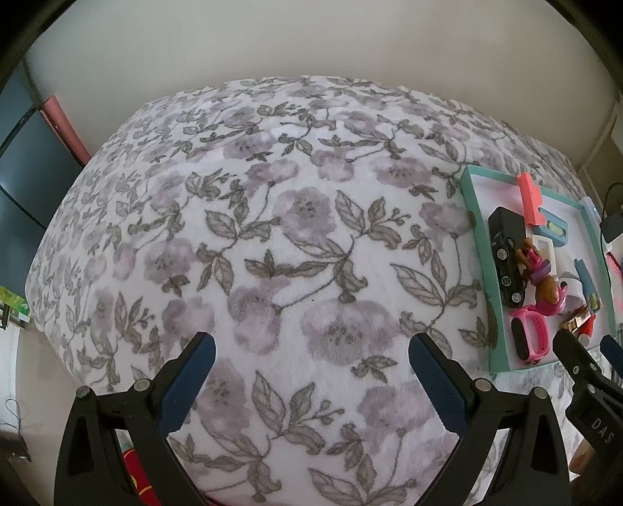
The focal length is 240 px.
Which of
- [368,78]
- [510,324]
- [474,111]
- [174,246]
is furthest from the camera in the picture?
[368,78]

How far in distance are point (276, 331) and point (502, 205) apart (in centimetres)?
30.9

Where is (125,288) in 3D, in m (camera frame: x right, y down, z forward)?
(-0.227, 0.026, 0.229)

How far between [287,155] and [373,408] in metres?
0.297

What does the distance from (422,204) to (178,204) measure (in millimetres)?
299

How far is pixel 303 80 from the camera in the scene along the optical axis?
39.4cm

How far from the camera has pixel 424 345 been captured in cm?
9.4

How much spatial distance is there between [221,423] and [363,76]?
63.2cm

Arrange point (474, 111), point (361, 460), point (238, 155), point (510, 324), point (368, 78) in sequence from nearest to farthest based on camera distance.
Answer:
1. point (361, 460)
2. point (510, 324)
3. point (238, 155)
4. point (474, 111)
5. point (368, 78)

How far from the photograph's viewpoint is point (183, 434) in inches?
6.27

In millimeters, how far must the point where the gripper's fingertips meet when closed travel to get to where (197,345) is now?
62

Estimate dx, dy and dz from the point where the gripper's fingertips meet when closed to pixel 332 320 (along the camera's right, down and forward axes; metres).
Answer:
(0.019, 0.010, 0.067)

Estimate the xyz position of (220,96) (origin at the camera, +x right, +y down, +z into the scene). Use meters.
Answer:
(-0.202, -0.382, 0.406)

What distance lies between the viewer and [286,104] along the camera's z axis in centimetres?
34.9

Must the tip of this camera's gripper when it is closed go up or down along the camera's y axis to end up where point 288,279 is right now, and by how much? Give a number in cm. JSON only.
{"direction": "up", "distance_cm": 2.4}

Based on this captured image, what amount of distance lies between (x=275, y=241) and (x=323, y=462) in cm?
20.8

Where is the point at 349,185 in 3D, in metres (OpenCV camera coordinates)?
(0.044, -0.092, 0.256)

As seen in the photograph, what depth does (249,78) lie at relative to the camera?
0.446 meters

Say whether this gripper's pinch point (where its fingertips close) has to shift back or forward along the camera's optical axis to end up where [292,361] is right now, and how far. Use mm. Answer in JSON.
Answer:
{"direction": "forward", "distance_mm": 56}

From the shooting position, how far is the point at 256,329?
7.85 inches

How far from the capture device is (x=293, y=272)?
0.219m

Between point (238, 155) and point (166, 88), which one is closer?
point (238, 155)

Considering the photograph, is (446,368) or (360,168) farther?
(360,168)

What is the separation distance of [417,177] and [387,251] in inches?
4.52

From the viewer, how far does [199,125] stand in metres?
0.359

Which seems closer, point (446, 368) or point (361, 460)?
point (446, 368)

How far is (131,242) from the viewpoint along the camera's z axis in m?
0.256
